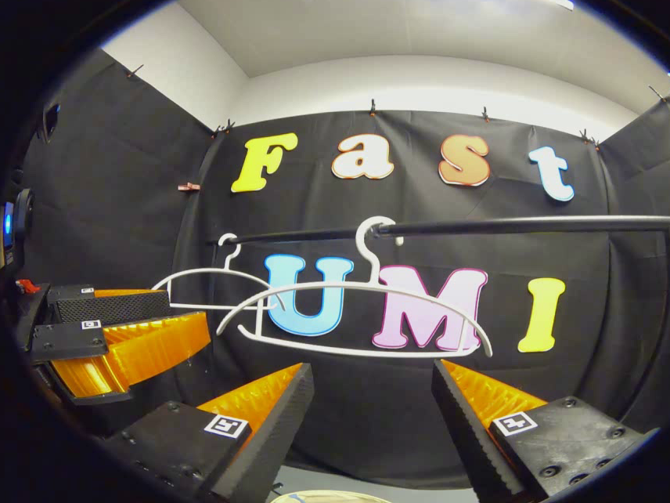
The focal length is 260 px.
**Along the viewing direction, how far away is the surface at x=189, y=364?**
~0.786 metres

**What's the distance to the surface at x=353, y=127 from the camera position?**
~0.912 metres

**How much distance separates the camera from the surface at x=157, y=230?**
~0.816 metres

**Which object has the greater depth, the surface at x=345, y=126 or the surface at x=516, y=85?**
the surface at x=516, y=85

